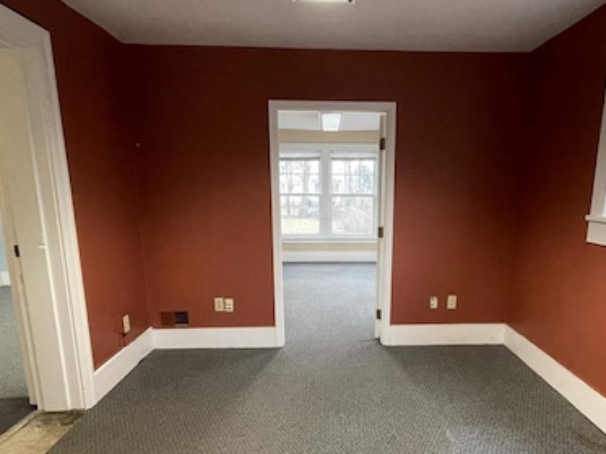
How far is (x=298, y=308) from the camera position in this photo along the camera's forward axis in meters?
4.67

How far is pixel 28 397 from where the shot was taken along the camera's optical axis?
8.97 feet

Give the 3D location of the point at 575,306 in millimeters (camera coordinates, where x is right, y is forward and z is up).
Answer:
(1731, 2421, -510)

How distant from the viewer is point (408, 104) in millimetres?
3272

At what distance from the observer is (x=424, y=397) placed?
2.51 metres

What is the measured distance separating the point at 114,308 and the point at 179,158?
1208 mm

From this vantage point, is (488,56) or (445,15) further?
(488,56)

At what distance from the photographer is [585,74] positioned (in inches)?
98.2

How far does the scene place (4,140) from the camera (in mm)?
2398

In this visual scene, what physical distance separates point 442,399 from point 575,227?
1.38m

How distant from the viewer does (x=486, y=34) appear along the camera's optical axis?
2.87 m

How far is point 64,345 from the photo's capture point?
8.27 feet

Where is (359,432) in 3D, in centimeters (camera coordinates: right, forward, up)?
(33, 217, -115)

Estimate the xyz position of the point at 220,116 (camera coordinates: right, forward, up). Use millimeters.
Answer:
(-592, 3349, 791)

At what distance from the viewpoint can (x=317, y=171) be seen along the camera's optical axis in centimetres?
757

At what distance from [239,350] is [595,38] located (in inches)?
127

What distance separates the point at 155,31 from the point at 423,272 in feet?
8.46

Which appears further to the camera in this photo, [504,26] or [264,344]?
[264,344]

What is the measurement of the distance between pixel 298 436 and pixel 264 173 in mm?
1984

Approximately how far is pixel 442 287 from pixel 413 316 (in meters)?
0.35

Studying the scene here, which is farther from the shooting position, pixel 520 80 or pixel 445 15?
pixel 520 80
